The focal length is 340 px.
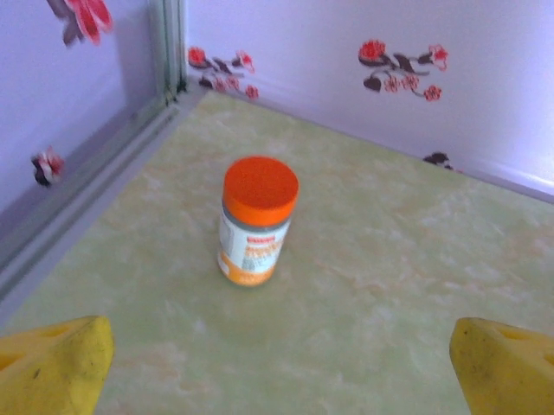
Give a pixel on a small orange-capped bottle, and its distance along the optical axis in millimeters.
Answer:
(257, 221), 226 millimeters

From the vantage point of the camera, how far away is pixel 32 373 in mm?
66

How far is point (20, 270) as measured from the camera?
28.1 cm

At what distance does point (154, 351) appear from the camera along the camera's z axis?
25.3 centimetres

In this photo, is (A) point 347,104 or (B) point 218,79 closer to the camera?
(A) point 347,104

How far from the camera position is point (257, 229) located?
232 millimetres

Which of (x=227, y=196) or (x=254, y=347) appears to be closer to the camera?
(x=227, y=196)

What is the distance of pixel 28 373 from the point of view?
65mm

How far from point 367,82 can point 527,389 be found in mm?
427

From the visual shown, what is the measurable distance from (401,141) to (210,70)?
293mm

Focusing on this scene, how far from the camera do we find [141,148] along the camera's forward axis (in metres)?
0.396

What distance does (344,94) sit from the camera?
1.504 feet

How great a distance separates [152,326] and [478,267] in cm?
32.6

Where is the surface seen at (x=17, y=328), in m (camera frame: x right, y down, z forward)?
(-0.190, 0.089, 0.246)

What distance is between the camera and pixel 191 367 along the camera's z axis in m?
0.250

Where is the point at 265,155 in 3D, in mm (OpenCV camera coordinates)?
(-14, -64, 416)

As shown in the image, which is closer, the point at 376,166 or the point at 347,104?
the point at 376,166

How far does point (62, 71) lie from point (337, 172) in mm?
310
